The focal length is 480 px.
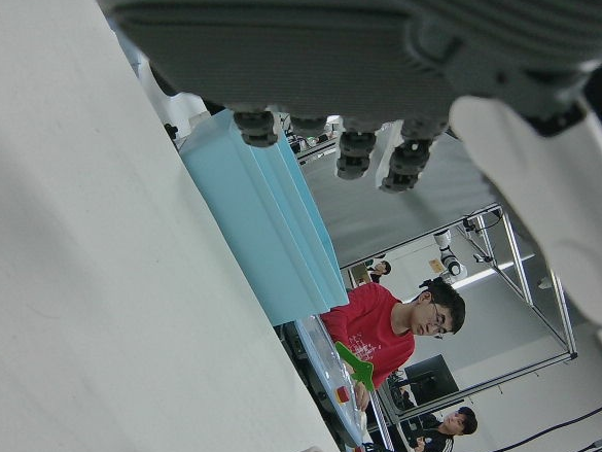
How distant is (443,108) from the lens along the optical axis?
0.273 ft

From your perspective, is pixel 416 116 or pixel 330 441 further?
pixel 330 441

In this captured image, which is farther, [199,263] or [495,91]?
[199,263]

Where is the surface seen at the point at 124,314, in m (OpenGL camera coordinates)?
(-0.128, -0.064, -0.344)

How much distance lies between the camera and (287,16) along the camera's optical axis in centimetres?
7.3

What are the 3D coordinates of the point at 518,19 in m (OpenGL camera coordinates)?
(0.027, 0.026, -0.060)

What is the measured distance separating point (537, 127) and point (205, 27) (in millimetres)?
53

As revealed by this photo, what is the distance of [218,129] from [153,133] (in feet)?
0.367

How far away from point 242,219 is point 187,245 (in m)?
0.145

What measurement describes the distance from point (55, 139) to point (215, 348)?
242 mm

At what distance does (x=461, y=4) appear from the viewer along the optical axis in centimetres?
6.1

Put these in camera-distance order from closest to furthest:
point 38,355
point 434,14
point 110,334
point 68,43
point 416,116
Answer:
point 434,14, point 416,116, point 38,355, point 110,334, point 68,43

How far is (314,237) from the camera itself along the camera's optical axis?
0.679m

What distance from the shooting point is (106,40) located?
0.530 m

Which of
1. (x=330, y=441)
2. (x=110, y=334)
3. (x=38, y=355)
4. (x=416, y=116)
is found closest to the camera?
(x=416, y=116)

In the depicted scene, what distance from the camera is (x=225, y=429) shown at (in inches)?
16.71

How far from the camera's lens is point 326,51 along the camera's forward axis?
0.077 meters

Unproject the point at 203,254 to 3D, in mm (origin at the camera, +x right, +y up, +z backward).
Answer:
(-113, -33, -550)

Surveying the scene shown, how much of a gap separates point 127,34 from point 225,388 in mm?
426

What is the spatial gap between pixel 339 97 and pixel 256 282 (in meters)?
0.618

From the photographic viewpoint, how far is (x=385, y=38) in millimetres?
73

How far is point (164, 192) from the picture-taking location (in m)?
0.513

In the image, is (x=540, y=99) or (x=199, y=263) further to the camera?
(x=199, y=263)
